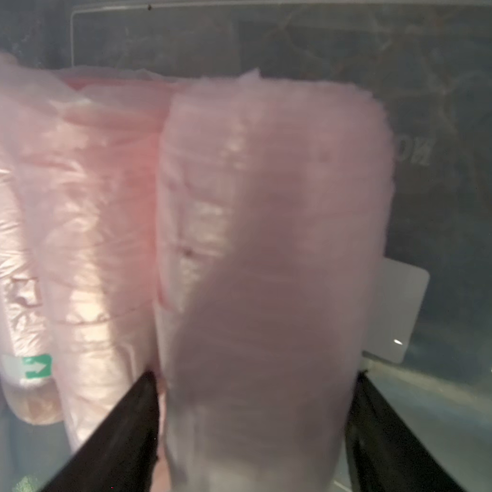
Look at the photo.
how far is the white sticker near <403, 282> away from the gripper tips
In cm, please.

5.4

